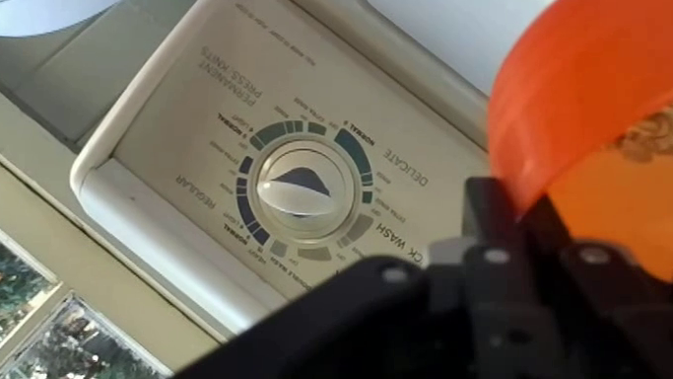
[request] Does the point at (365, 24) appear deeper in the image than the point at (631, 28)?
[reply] Yep.
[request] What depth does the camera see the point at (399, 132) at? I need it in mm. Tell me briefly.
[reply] It's about 453 millimetres away.
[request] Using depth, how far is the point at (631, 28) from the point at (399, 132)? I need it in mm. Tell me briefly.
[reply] 314 millimetres or so.
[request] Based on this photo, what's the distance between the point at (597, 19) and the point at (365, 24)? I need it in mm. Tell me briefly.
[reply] roughly 314 millimetres
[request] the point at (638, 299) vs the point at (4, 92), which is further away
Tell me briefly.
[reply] The point at (4, 92) is farther.
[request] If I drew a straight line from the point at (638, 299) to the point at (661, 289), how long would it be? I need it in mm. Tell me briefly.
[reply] Around 10 millimetres.
